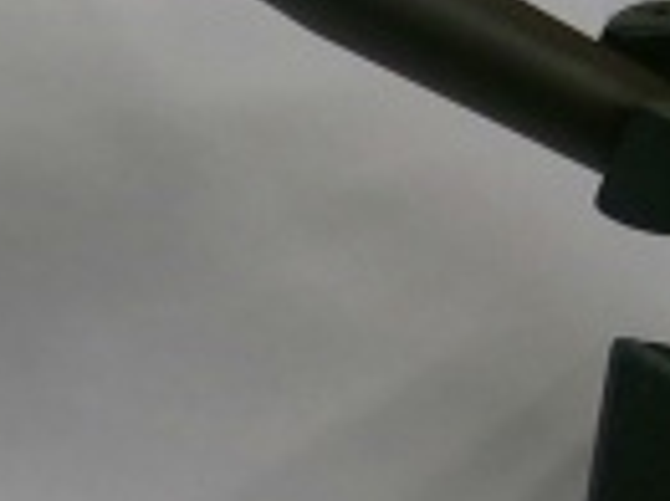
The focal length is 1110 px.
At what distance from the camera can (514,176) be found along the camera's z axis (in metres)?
0.379

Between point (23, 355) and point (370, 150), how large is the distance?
0.151 metres

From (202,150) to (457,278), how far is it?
0.084 m

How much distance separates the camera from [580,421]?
0.318m

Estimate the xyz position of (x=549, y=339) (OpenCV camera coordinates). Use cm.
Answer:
(5.9, 2.6, 33.5)

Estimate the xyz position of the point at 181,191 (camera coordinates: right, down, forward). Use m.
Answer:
(-0.037, -0.014, 0.271)

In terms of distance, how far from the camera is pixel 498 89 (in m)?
0.190

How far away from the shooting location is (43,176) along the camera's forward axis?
243mm

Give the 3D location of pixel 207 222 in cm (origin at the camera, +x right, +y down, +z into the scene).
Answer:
(-3.1, -0.7, 27.0)

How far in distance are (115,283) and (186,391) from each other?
0.093 feet

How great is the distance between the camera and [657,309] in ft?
1.261

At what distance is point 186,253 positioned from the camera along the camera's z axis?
0.258 meters

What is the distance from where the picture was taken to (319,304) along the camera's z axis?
27.8 centimetres

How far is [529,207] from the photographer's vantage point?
373 mm

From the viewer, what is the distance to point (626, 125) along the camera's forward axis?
0.197m

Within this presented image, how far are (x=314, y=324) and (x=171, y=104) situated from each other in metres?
0.068

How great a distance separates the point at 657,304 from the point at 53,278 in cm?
22.6
